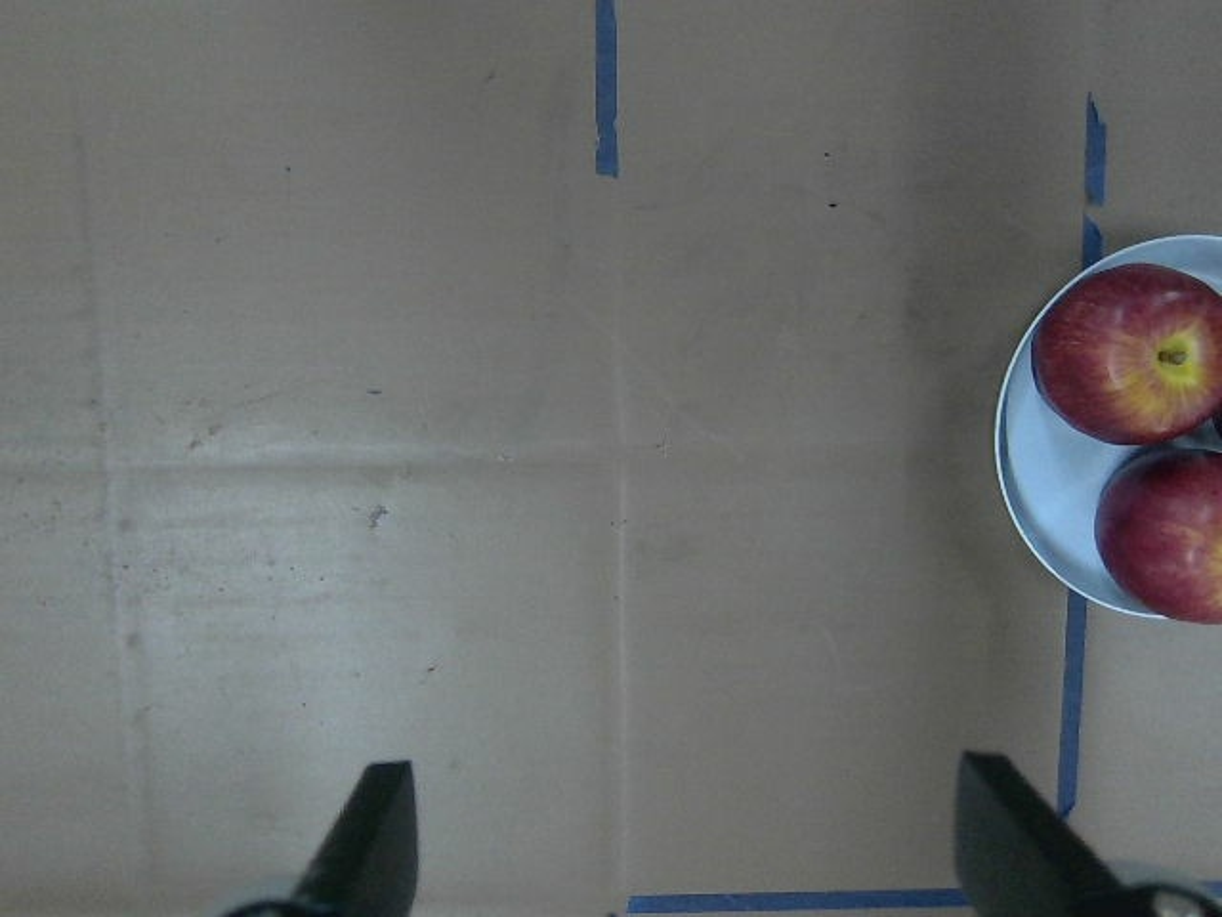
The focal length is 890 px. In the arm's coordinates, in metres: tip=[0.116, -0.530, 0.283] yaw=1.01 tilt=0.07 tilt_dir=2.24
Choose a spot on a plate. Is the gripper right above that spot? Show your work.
Plate: at (1054, 469)
Going straight down, the gripper lands at: (632, 554)
Error right in the image ≈ 0.206 m
Error up in the image ≈ 0.039 m
Image right, in the arm's axes = (cos(yaw), sin(yaw)) = (cos(1.01), sin(1.01)) = (0.532, 0.847)
Image up, in the arm's axes = (-sin(yaw), cos(yaw)) = (-0.847, 0.532)
Move = error right × image right + error up × image up = 0.206 × (0.532, 0.847) + 0.039 × (-0.847, 0.532) = (0.077, 0.195) m
Goal = tip + move = (0.116, -0.530) + (0.077, 0.195) = (0.193, -0.335) m
Distance to move = √(0.077² + 0.195²) = 0.210 m
Lined up (within 0.02 m)? 0.210 ≥ 0.02, so no
